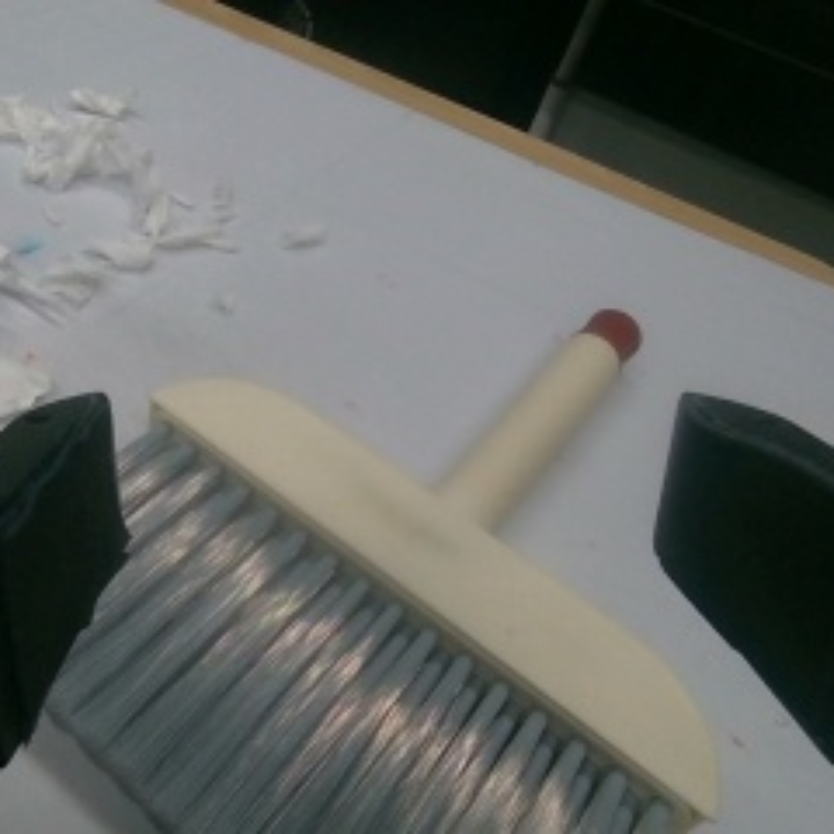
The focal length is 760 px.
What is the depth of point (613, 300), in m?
0.345
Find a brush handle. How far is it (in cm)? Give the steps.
Pixel: (495, 474)
Edges: (522, 395), (569, 437)
Apparent size = √((569 - 522)² + (437 - 395)²) = 63 px
Physical size ≈ 2.1 cm
Depth = focal length × physical size / apparent size = 760 × 2.1 / 63 = 25.3 cm
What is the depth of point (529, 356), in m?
0.298
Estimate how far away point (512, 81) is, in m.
1.635
